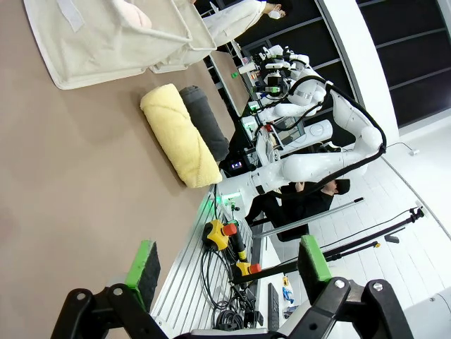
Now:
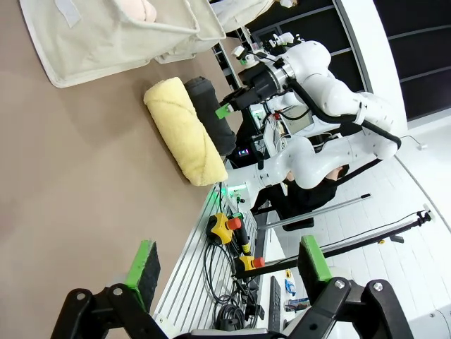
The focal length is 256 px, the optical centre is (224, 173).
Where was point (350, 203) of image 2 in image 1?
[343, 207]
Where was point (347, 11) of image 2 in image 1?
[335, 22]
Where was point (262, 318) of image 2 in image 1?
[261, 324]
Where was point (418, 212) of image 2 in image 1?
[411, 209]
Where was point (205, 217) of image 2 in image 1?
[201, 225]
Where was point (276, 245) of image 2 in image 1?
[272, 253]
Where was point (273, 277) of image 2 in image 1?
[270, 284]
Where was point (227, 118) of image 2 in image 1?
[219, 124]
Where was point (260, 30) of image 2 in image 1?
[250, 45]
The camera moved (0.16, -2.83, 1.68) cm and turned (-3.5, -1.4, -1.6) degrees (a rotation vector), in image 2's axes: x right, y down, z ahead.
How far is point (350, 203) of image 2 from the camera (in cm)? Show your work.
Same point in image 1: (343, 207)
Lens distortion: too large to triangulate
Depth ≈ 116.4 cm
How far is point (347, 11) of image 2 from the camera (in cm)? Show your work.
Same point in image 1: (335, 22)
Lens distortion: too large to triangulate
Depth ≈ 319.9 cm
